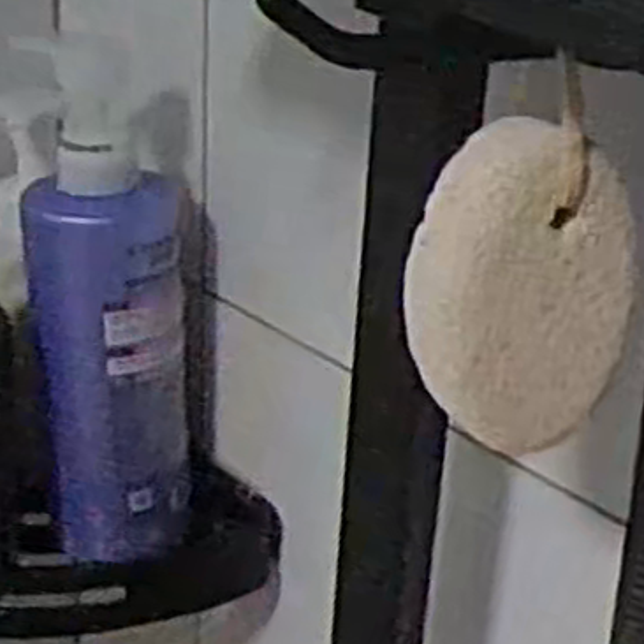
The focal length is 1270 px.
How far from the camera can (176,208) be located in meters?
0.547

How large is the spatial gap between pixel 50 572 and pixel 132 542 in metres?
0.041

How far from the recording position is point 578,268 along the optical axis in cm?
31.0

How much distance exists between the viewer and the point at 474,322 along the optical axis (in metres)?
0.305

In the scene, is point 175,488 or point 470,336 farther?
point 175,488

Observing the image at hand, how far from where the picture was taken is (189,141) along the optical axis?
0.574 m

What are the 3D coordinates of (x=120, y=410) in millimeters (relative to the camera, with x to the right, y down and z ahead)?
(-92, 41, 576)

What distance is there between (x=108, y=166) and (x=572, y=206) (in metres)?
0.288

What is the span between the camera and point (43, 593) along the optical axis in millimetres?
573

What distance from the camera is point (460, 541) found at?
17.69 inches

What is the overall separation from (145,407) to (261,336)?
0.066m

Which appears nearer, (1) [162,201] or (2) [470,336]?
(2) [470,336]

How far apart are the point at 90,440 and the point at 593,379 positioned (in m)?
0.306

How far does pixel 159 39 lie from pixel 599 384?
0.967 feet

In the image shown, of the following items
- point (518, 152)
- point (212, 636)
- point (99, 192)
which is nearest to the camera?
point (518, 152)

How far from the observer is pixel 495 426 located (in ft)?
1.051

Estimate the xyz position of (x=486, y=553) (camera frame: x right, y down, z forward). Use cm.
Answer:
(6.0, 8.5, 46.5)

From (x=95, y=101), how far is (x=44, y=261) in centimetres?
7.7

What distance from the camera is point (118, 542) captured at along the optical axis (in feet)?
1.983

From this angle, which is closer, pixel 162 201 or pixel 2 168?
pixel 162 201

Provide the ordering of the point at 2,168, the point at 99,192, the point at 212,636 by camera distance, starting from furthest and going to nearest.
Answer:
the point at 212,636 → the point at 2,168 → the point at 99,192

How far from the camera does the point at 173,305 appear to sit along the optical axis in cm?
56.7

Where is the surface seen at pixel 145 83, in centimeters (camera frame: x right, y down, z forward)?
(-7.7, -10.4, 55.0)
